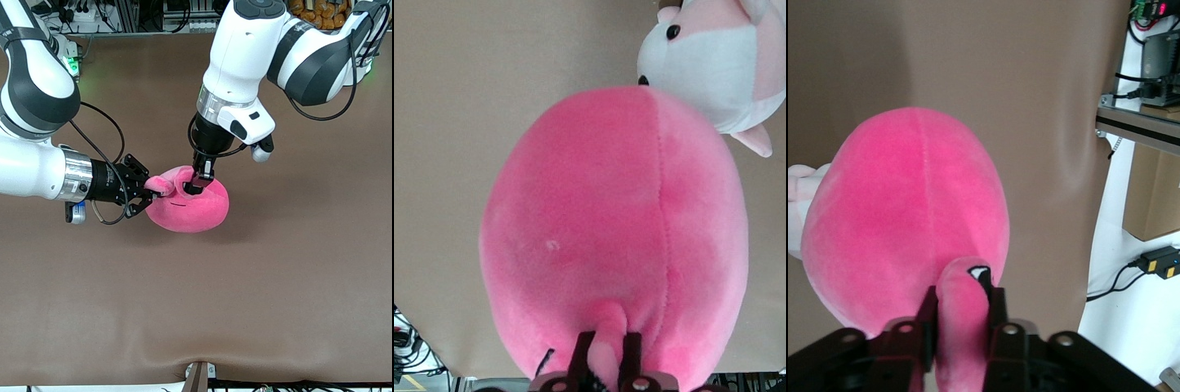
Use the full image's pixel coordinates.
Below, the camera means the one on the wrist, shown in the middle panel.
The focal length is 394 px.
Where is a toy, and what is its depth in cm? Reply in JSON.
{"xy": [614, 228], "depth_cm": 18.0}
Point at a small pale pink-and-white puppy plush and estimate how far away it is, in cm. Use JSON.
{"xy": [723, 57], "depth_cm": 24.7}
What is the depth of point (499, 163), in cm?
52.9
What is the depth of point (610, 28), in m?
0.397
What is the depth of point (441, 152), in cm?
50.9
